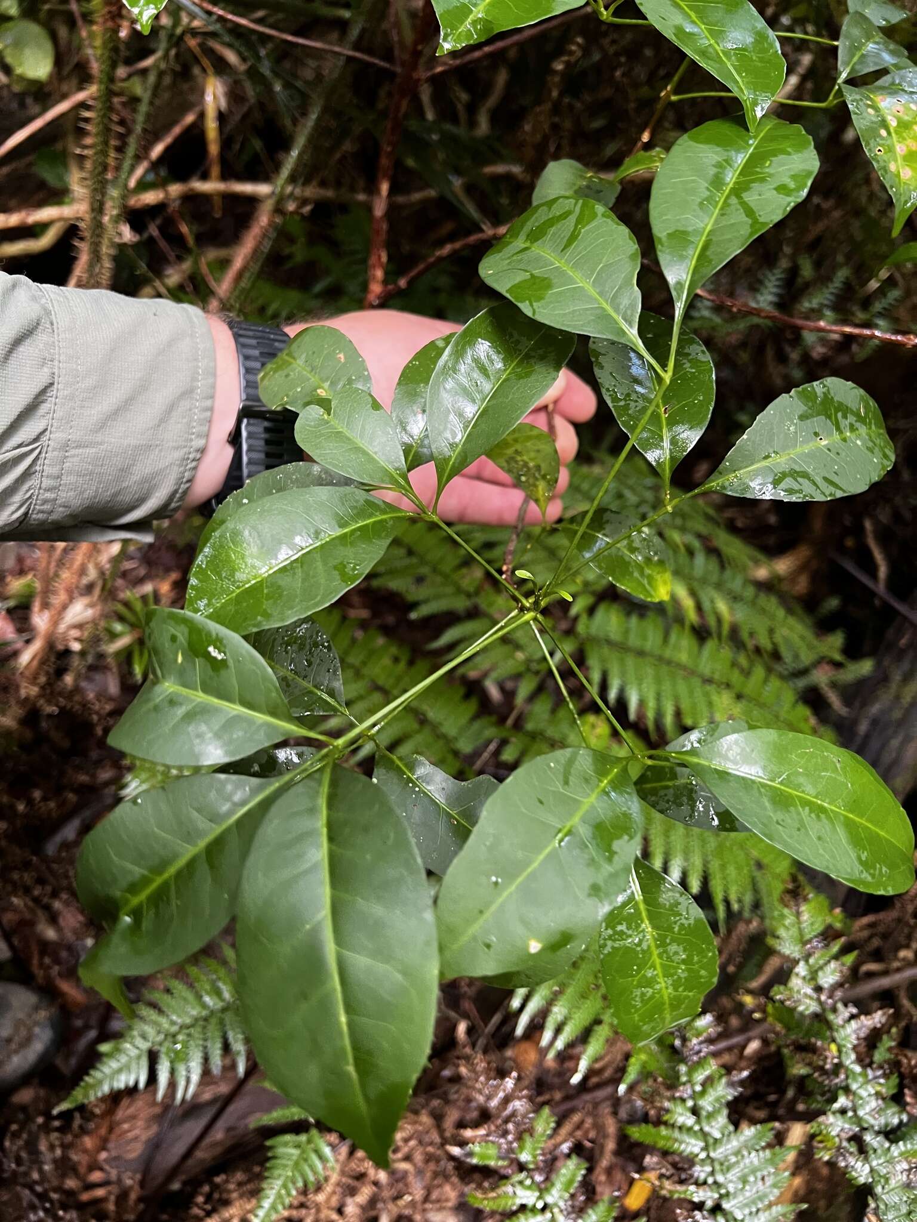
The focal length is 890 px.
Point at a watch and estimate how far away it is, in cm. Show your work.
Location: (255, 419)
Edge pixels: (211, 515), (264, 326)
Size in the image = √((264 − 211)² + (515 − 326)²) = 196 px
Physical size ≈ 7.9 cm
Distance from the camera = focal length × physical size ÷ size in the image = 890 × 7.9 ÷ 196 = 35.9 cm
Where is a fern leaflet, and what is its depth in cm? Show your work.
Location: (174, 1036)
Edge pixels: (57, 1110), (235, 987)
Size in the image = √((235 − 57)² + (1110 − 987)²) = 216 px
Physical size ≈ 10.4 cm
Distance from the camera = focal length × physical size ÷ size in the image = 890 × 10.4 ÷ 216 = 42.9 cm
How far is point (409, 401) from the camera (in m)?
0.26
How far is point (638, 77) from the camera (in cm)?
46.8
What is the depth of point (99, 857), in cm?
20.8
